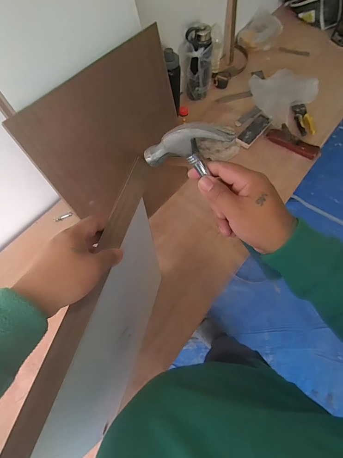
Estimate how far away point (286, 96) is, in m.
1.048
